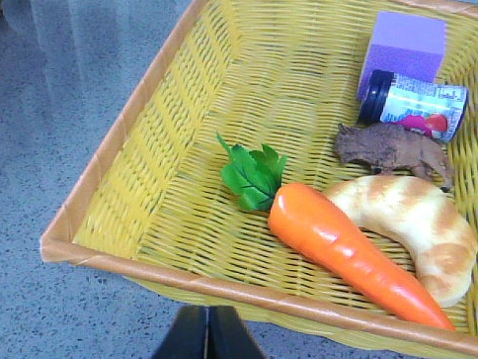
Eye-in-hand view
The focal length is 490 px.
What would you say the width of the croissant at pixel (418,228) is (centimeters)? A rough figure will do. The croissant at pixel (418,228): about 5 cm.
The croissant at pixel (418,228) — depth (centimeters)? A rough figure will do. Close to 32 cm.
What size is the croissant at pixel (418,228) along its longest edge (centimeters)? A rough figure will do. It's about 9 cm long.
